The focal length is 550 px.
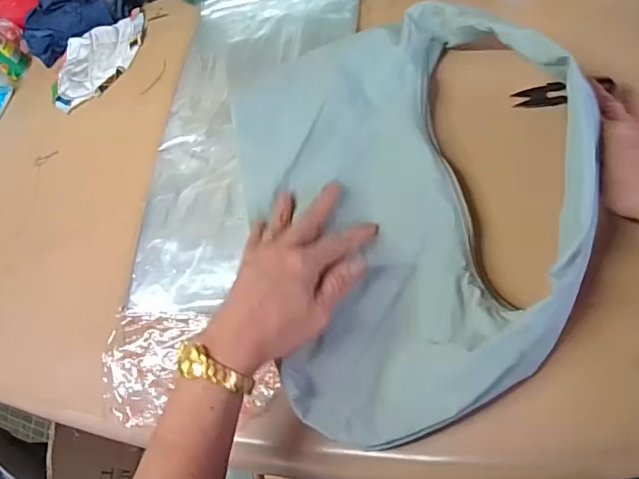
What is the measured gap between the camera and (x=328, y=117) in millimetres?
498

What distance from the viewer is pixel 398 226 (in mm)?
459

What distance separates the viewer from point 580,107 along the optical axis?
370 mm

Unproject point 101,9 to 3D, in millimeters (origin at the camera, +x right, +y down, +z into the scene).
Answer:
(-350, -349, 754)

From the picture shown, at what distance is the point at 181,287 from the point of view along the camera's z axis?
531 mm

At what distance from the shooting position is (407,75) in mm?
490

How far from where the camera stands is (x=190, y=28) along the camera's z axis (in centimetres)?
71.0

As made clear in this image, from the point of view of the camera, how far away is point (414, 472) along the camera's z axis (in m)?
0.397

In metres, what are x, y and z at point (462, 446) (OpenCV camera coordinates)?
(0.104, 0.158, 0.386)

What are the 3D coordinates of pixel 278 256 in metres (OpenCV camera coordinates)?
(-0.030, 0.013, 0.404)

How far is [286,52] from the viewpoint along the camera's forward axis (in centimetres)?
60.6

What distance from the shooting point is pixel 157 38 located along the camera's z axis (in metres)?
0.725
